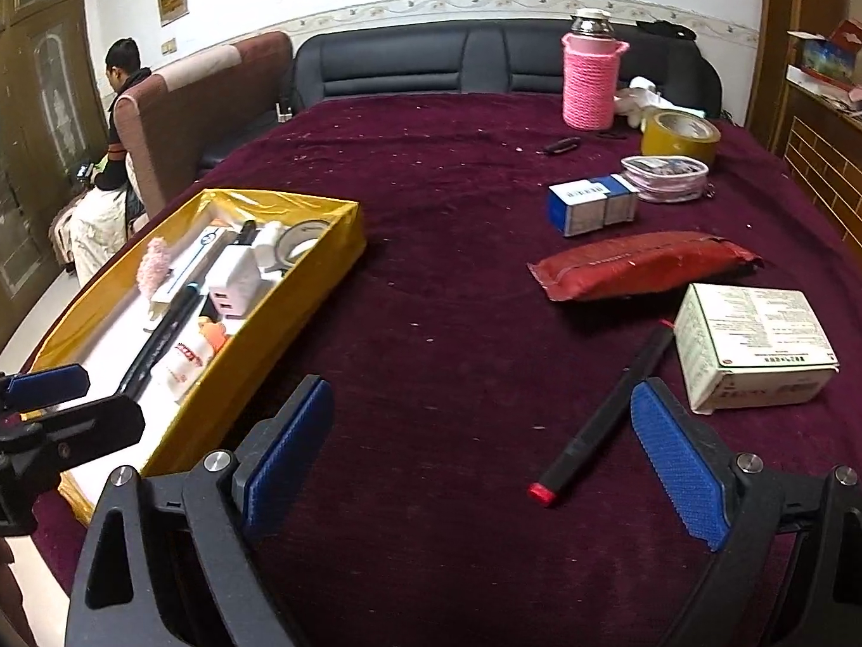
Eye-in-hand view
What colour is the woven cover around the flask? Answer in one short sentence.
The woven cover is pink.

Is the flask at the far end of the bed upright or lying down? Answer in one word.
Upright

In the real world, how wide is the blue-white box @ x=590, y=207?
4.7 centimeters.

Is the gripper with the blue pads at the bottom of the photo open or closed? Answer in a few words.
It is open.

